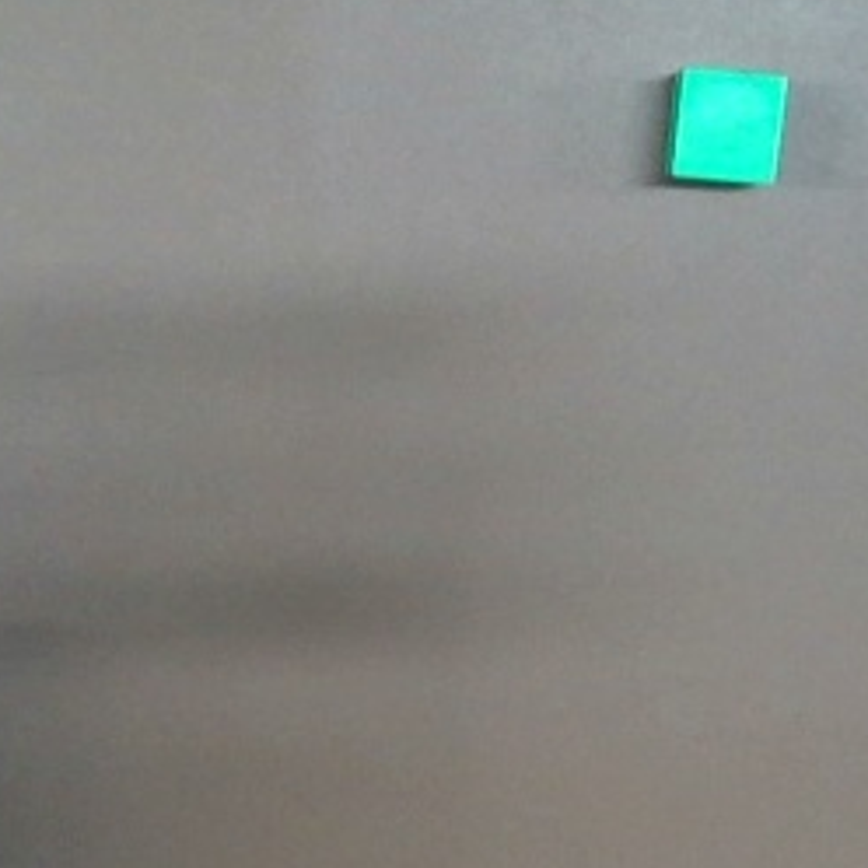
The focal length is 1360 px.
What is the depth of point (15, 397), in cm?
52.2
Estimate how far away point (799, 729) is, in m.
0.550
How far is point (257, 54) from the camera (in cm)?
47.8
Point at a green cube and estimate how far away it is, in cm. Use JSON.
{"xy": [729, 120], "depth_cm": 45.9}
